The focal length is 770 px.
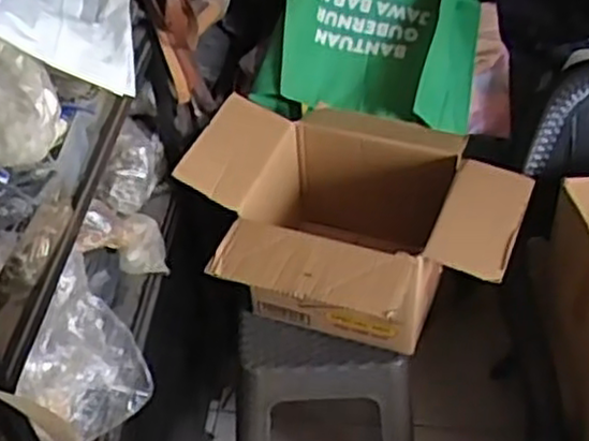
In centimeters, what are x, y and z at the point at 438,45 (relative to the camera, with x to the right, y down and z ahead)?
(27.9, -34.0, 149.8)

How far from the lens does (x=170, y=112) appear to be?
1.17 m

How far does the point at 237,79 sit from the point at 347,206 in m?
0.33

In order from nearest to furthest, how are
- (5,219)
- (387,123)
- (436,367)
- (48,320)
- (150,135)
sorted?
(5,219) → (48,320) → (150,135) → (387,123) → (436,367)

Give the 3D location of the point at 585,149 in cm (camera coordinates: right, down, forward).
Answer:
(52.6, -12.8, 138.5)

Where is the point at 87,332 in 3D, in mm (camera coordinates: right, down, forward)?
(-227, 123, 852)

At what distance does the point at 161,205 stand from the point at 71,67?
0.45 meters

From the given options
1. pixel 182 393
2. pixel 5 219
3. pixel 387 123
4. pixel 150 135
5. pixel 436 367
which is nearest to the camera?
pixel 5 219

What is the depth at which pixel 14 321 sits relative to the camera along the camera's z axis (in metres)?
0.69

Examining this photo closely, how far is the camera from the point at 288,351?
1198mm

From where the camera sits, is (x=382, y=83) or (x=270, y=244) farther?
(x=382, y=83)

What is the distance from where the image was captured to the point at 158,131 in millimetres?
1139

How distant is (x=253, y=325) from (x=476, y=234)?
0.40 m

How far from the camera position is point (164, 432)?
1.46 metres

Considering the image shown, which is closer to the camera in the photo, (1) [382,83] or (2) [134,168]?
(2) [134,168]

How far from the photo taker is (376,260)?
3.357 feet

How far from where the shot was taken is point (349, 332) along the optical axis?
1193 mm

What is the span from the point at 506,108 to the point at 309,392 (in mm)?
639

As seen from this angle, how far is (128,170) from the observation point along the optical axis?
1.08m

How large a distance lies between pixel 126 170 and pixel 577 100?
79.4 cm

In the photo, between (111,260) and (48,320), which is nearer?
(48,320)

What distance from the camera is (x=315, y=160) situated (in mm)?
1242

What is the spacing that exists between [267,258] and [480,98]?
2.008 ft
